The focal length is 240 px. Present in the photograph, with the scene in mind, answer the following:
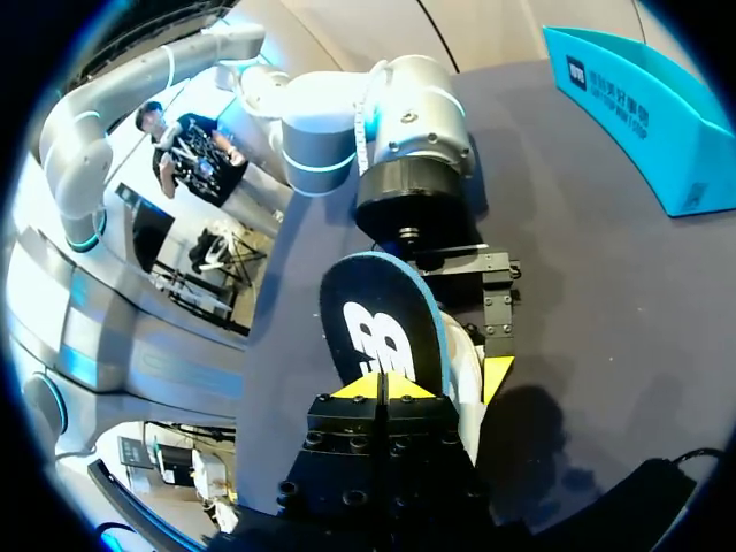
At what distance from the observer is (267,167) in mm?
2021

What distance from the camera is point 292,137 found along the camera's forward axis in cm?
21.7

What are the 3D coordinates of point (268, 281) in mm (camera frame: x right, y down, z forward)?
(-212, -3, 409)

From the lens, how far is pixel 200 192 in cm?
108.2

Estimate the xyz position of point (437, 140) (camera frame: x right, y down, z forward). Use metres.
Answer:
(0.043, -0.116, 0.170)

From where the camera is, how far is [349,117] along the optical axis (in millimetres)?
199

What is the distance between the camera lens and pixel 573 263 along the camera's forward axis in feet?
0.574

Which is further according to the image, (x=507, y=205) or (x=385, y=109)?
(x=507, y=205)

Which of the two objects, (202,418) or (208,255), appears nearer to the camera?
(202,418)

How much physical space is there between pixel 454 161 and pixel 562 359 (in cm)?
19.0

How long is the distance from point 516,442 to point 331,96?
35.6cm

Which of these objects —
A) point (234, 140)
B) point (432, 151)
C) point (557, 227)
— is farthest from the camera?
point (234, 140)

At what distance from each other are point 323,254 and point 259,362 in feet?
0.658

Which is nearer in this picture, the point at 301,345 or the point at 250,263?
the point at 301,345

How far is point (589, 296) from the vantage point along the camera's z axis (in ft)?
0.514

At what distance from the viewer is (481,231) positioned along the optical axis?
0.240 meters

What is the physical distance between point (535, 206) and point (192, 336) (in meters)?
0.809

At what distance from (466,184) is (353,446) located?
0.299 m

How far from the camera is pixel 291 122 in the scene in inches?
7.74

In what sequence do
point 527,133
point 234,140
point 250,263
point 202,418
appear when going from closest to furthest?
1. point 527,133
2. point 202,418
3. point 234,140
4. point 250,263

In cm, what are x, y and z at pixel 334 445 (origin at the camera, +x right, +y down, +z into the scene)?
(-1.7, 5.5, 6.7)

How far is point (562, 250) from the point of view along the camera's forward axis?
185 millimetres

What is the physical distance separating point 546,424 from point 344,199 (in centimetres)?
41.4
